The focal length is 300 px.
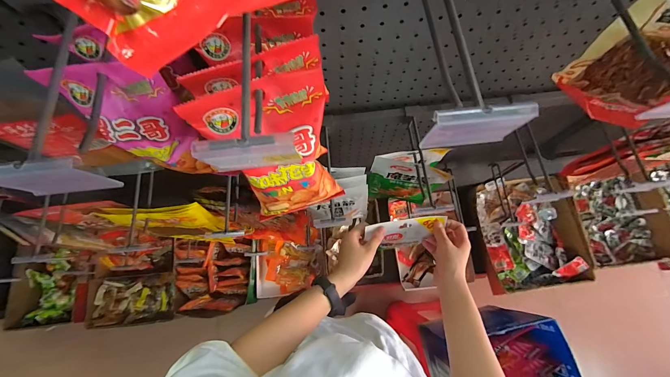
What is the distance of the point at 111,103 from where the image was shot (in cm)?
26.9

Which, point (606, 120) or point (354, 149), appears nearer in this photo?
point (606, 120)

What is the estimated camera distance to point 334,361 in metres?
0.326

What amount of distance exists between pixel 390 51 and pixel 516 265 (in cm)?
104.6

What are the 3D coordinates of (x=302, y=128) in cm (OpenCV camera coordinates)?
(-2.9, -5.4, 26.5)

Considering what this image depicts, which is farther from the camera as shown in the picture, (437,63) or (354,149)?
(354,149)

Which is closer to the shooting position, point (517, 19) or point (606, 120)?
point (517, 19)

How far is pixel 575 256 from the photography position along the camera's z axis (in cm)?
108.4

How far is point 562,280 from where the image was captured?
109.3 centimetres

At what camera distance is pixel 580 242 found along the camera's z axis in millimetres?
1084

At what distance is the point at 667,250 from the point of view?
3.639 feet

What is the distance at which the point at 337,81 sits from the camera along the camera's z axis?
479mm

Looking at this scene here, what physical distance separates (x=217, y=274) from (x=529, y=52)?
3.669 ft

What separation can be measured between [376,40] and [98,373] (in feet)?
7.747

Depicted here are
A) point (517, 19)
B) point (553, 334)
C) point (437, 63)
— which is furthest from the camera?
point (553, 334)

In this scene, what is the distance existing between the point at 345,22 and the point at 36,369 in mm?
2379

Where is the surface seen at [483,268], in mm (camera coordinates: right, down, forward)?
(576, 312, 1154)

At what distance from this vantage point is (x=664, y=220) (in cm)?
111.5

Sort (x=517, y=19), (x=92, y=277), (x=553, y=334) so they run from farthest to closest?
(x=92, y=277)
(x=553, y=334)
(x=517, y=19)

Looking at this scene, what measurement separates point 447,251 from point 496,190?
0.842m

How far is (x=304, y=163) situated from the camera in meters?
0.287

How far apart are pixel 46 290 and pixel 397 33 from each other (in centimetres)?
158.8

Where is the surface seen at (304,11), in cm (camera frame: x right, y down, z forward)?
(-3.0, -17.4, 29.1)
